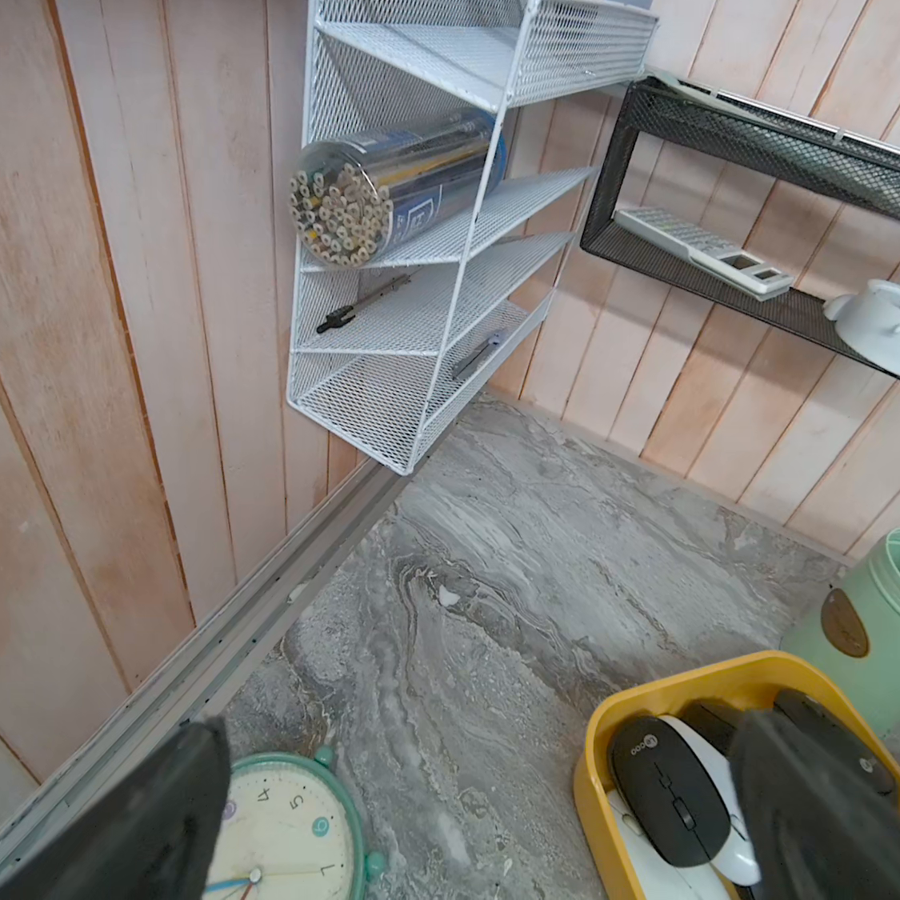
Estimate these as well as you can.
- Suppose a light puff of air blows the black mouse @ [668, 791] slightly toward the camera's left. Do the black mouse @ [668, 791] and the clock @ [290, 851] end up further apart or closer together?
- Closer together.
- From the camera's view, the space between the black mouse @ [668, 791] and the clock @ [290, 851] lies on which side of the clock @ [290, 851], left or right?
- Right.
